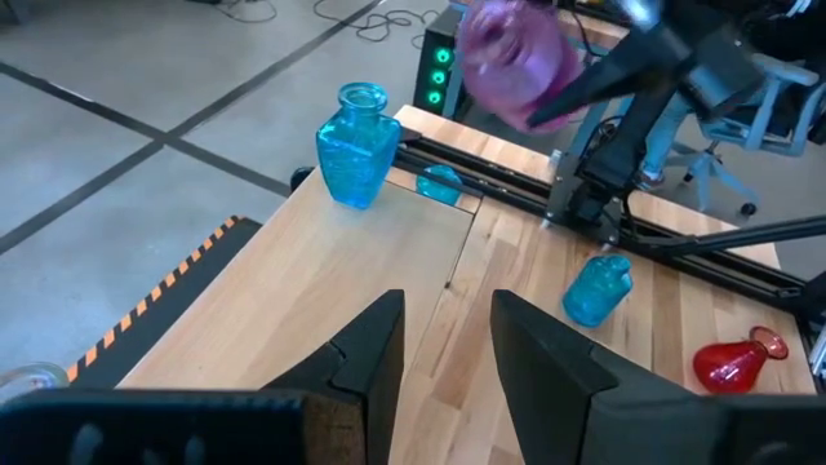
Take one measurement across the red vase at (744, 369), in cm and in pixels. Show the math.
Actual size ≈ 6.3 cm
Opposite edges: (734, 342), (752, 388)
Size in the image = √((752 - 734)² + (388 - 342)²) = 49 px
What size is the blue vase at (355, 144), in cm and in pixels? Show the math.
Actual size ≈ 12.8 cm
Opposite edges: (333, 198), (379, 87)
Size in the image = √((379 - 333)² + (198 - 87)²) = 120 px
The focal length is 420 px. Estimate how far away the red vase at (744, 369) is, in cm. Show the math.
Distance from the camera = focal length × actual size / size in the image = 420 × 6.3 / 49 = 54.0 cm
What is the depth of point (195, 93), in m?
2.282
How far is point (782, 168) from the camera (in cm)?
266.6
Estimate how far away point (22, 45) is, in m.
2.327
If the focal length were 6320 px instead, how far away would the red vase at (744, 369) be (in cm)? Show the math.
Distance from the camera = focal length × actual size / size in the image = 6320 × 6.3 / 49 = 812.6 cm
